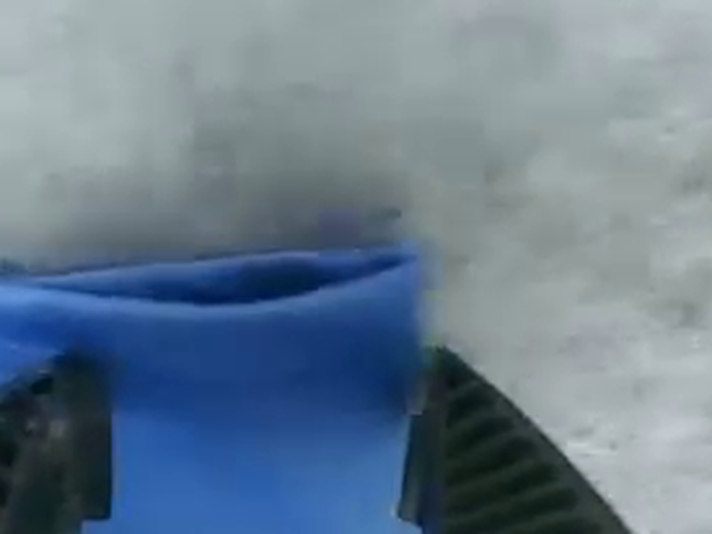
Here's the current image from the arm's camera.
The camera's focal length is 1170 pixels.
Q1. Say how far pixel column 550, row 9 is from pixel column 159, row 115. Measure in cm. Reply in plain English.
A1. It's about 3.7 centimetres.

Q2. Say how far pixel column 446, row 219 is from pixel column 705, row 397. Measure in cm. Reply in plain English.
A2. It's about 4.1 centimetres.

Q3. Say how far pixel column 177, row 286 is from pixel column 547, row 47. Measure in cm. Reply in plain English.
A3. It's about 4.4 centimetres.

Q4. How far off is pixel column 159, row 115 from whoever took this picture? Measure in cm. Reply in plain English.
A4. Approximately 11.2 centimetres.

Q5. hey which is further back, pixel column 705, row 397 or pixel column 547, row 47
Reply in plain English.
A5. Looks like pixel column 705, row 397.

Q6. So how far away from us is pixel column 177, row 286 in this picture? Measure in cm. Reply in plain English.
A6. Roughly 12.3 centimetres.

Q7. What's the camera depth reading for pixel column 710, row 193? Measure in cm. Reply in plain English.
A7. The depth is 12.3 centimetres.

